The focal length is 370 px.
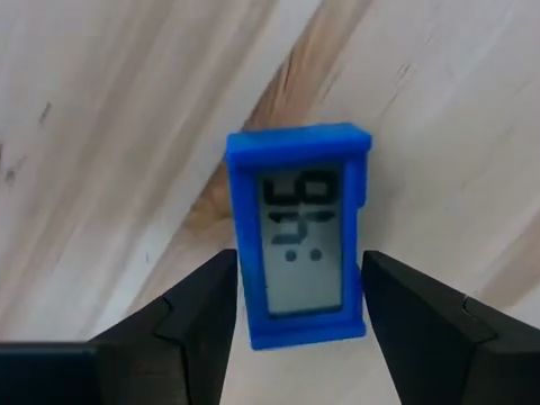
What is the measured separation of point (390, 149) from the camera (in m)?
0.11

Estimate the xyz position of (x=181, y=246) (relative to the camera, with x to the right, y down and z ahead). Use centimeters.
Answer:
(-2.7, 1.4, 11.1)

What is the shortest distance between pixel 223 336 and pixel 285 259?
2.4 cm

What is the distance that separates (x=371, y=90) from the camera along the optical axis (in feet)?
0.33

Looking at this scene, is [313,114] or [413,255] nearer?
[313,114]

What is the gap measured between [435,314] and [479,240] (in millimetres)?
69

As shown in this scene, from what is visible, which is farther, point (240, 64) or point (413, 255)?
point (413, 255)

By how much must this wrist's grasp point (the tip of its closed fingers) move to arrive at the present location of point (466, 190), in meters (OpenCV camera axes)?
(0.053, -0.024, 0.005)

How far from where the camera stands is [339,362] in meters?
0.14

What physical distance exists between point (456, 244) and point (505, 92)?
0.05m

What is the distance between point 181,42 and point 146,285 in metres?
0.07

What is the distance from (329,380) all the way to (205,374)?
0.09 metres

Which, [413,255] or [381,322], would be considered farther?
[413,255]

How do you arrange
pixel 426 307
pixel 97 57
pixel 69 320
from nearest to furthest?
pixel 426 307 < pixel 97 57 < pixel 69 320

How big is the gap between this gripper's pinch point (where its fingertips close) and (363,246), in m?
0.02

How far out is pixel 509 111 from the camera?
106 millimetres

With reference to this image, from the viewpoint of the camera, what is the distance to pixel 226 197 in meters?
0.11

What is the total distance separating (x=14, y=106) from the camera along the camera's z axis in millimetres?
91

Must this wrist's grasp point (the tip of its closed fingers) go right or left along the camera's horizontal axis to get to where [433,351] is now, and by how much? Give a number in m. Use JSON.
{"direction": "right", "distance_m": 0.021}

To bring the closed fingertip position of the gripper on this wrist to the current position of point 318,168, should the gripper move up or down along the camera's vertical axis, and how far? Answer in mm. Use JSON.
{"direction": "up", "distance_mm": 28}

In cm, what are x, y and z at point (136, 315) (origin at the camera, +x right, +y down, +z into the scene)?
(-2.4, 2.1, 6.6)

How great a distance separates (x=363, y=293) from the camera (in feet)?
0.33

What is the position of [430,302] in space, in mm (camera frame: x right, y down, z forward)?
(31, 19, 71)

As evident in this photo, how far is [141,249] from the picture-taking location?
0.361ft

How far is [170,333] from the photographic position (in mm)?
60

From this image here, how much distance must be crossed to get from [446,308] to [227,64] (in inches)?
2.94

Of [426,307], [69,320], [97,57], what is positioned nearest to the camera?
[426,307]
